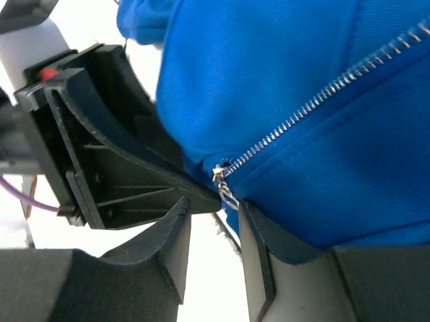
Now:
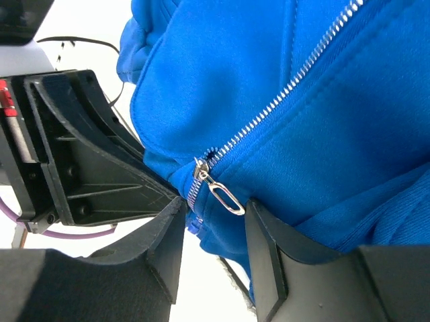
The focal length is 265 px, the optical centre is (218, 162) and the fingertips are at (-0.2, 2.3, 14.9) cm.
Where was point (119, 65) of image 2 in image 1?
[119, 18]
